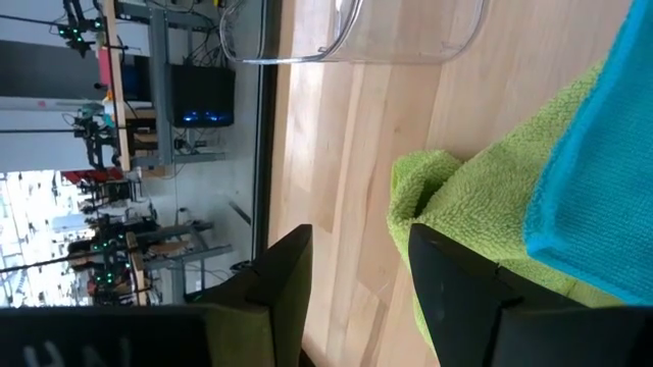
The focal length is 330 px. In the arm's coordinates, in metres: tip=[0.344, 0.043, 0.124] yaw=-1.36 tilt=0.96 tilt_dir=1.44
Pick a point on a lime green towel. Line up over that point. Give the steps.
Lime green towel: pixel (459, 205)
Spot straight below the gripper: (475, 221)
Gap right in the picture ≈ -0.008 m
Gap up in the picture ≈ 0.007 m
Picture right, in the arm's axes = (cos(yaw), sin(yaw)) = (cos(-1.36), sin(-1.36)) = (0.209, -0.978)
Picture up, in the arm's axes = (-sin(yaw), cos(yaw)) = (0.978, 0.209)
Move = gap right × picture right + gap up × picture up = -0.008 × (0.209, -0.978) + 0.007 × (0.978, 0.209) = (0.005, 0.009) m
New position = tip + move = (0.344, 0.043) + (0.005, 0.009) = (0.349, 0.052) m
Distance to move = √(0.005² + 0.009²) = 0.010 m
Lined up before the move (within 0.02 m)? 0.010 < 0.02, so yes
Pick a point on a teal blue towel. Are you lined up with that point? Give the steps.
Teal blue towel: pixel (592, 164)
Spot straight below the gripper: (475, 221)
Gap right in the picture ≈ 0.038 m
Gap up in the picture ≈ 0.027 m
Picture right, in the arm's axes = (cos(yaw), sin(yaw)) = (cos(-1.36), sin(-1.36)) = (0.209, -0.978)
Picture up, in the arm's axes = (-sin(yaw), cos(yaw)) = (0.978, 0.209)
Move = gap right × picture right + gap up × picture up = 0.038 × (0.209, -0.978) + 0.027 × (0.978, 0.209) = (0.034, -0.032) m
New position = tip + move = (0.344, 0.043) + (0.034, -0.032) = (0.378, 0.011) m
Distance to move = √(0.034² + (-0.032)²) = 0.047 m
Lined up (within 0.02 m)? 0.047 ≥ 0.02, so no
